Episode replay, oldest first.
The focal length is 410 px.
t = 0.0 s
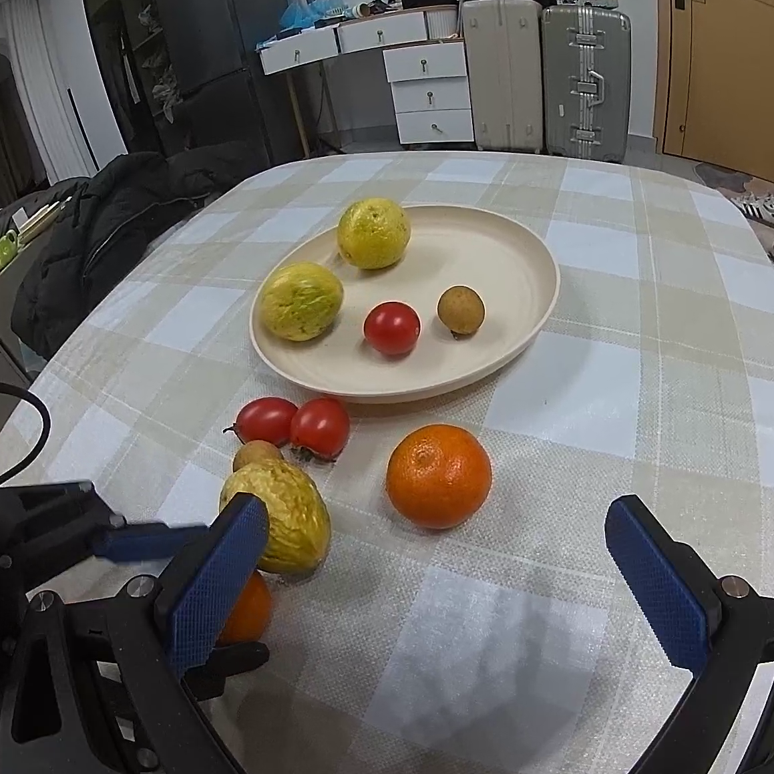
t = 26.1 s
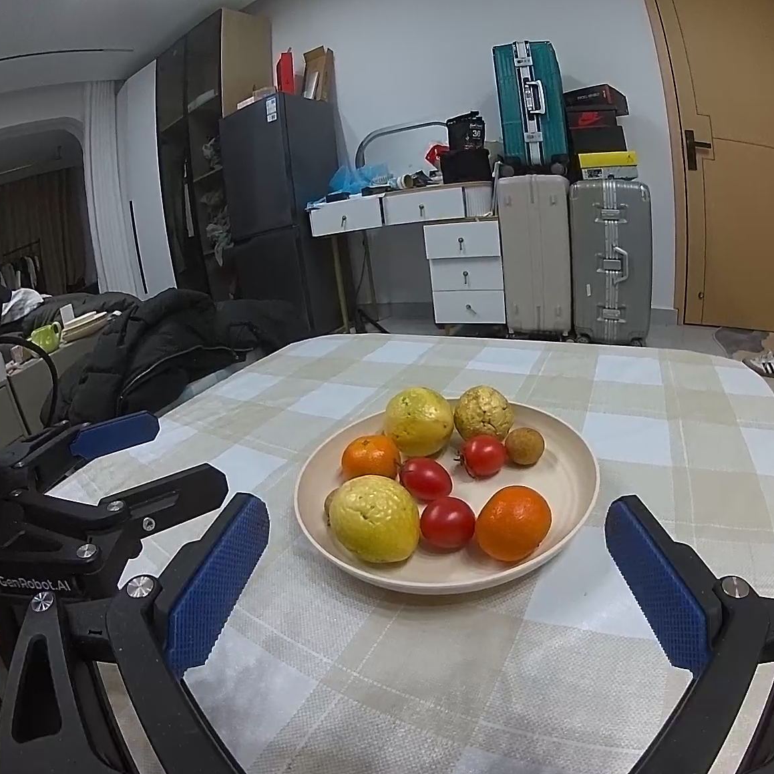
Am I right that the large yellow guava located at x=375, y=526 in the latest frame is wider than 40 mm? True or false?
true

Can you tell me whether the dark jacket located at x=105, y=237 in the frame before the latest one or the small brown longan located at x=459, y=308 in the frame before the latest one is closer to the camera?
the small brown longan

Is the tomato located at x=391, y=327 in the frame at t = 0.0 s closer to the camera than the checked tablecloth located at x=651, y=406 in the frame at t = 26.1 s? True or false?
true

